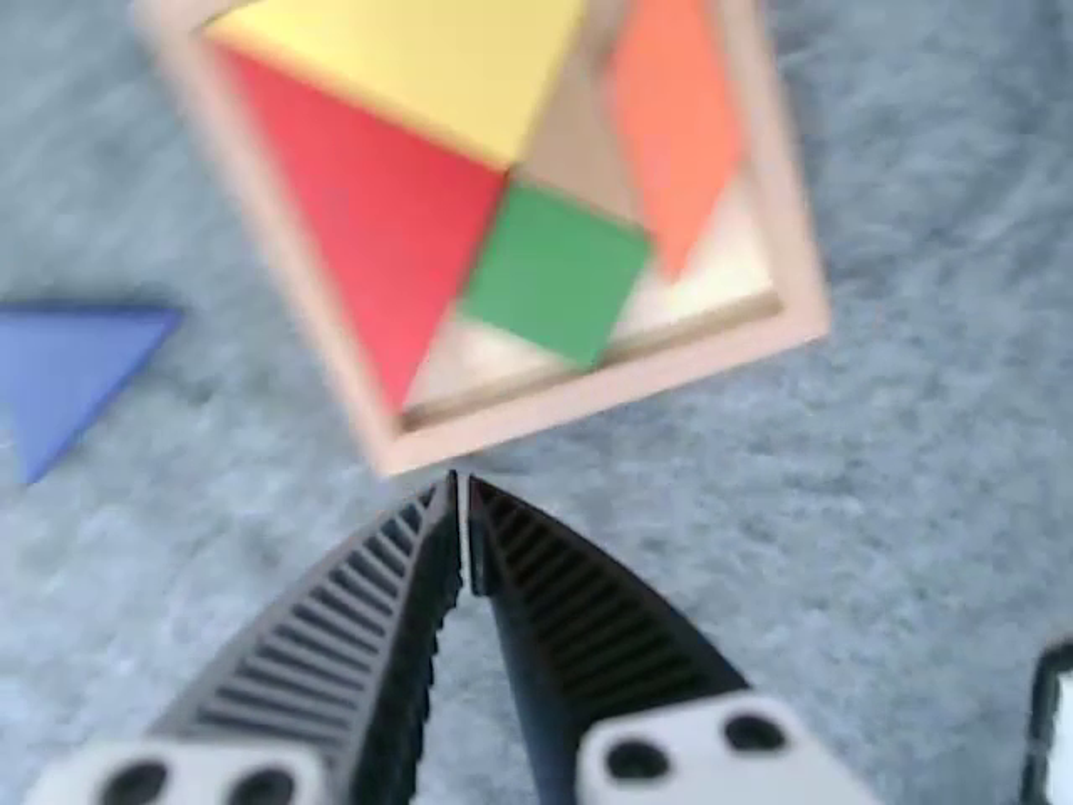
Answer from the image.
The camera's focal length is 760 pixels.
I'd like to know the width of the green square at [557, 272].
1.4 inches
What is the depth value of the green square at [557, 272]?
6.9 inches
